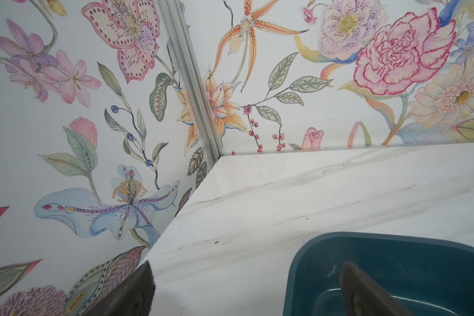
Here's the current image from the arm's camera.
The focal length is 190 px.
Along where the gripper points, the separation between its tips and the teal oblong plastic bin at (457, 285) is 35 mm.
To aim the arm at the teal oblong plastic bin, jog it 174 mm to the right and 65 mm down.
